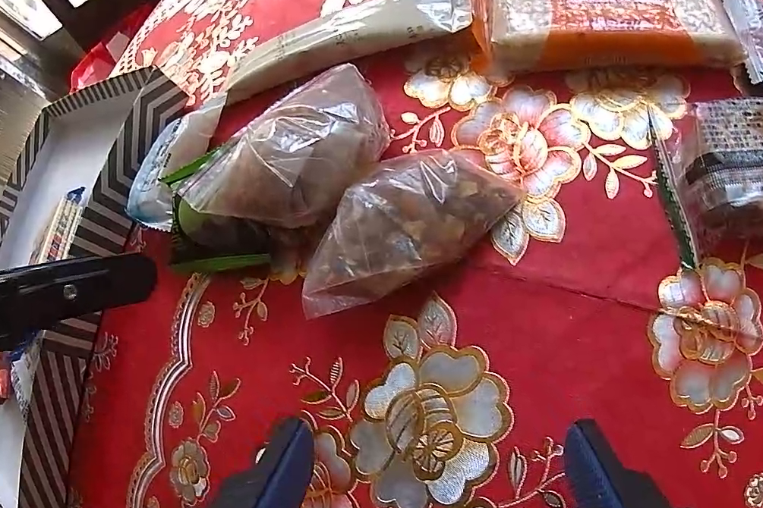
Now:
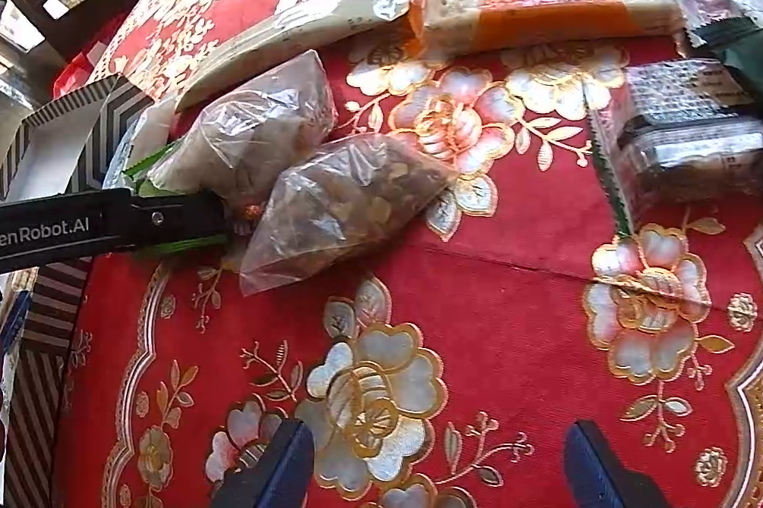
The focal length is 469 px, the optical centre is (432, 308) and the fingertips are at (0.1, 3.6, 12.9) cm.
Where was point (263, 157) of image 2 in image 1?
[323, 174]
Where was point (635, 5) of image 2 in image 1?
[699, 38]
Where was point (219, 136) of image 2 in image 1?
[273, 154]
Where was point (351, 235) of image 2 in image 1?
[426, 254]
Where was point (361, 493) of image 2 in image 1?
out of view
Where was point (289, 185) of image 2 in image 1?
[357, 202]
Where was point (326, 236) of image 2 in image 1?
[401, 255]
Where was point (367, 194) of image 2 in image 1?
[440, 212]
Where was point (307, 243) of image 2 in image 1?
[379, 263]
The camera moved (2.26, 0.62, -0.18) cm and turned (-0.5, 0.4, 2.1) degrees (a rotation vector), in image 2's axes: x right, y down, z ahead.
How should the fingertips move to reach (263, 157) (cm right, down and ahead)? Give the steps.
Same point in image 1: (323, 174)
Lens distortion: too large to triangulate
Depth ≈ 16.2 cm
Right of the camera ≈ -6.4 cm
Down from the camera ≈ -5.7 cm
Offset = (right, down, depth) − fingertips = (-6.4, -5.7, 16.2) − (0.1, 3.6, 12.9) = (-6.5, -9.3, 3.3) cm
Would the fingertips close on that exact spot? no
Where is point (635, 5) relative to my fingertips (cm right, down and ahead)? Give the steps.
Same point in image 1: (699, 38)
Lens distortion: too large to triangulate
Depth ≈ 14.5 cm
Right of the camera ≈ 8.1 cm
Down from the camera ≈ -12.1 cm
Offset = (right, down, depth) − fingertips = (8.1, -12.1, 14.5) − (0.1, 3.6, 12.9) = (8.0, -15.7, 1.6) cm
Would the fingertips close on that exact spot? no
